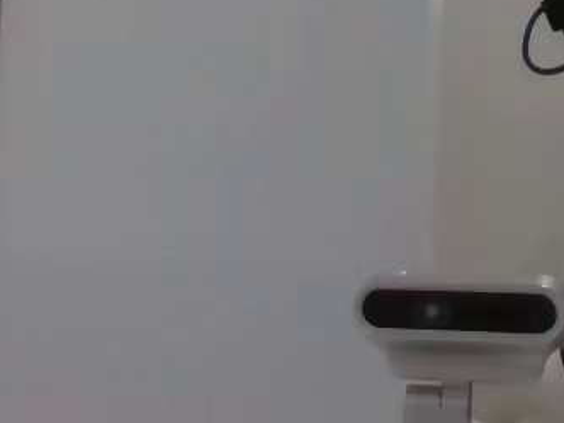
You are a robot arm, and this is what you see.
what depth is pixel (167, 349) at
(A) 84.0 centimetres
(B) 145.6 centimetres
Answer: A
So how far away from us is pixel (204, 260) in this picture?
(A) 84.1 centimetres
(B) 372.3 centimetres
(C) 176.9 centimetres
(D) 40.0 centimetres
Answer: A
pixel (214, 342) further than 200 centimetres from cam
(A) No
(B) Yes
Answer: A
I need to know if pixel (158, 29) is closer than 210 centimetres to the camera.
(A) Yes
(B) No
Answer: A
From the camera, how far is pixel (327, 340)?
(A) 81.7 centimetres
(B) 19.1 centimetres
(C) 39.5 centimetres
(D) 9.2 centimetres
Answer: A
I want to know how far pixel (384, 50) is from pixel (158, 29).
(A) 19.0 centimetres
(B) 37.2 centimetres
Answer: A
